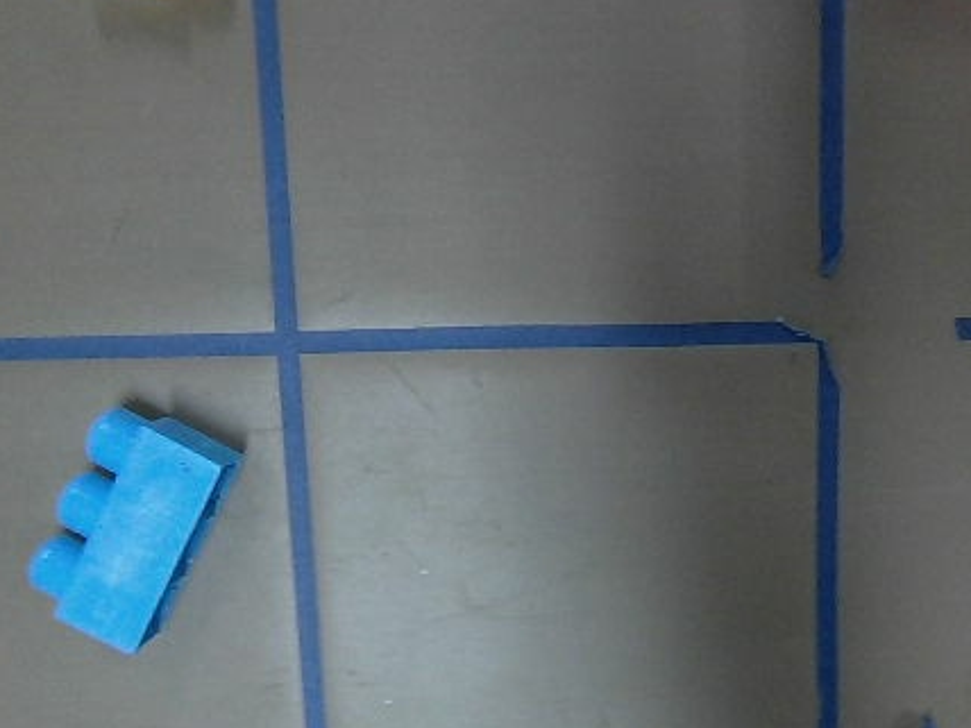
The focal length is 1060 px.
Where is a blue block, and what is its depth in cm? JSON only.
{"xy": [139, 520], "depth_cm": 45.7}
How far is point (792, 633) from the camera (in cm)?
50.6
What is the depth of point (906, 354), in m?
0.478
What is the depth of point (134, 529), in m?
0.458
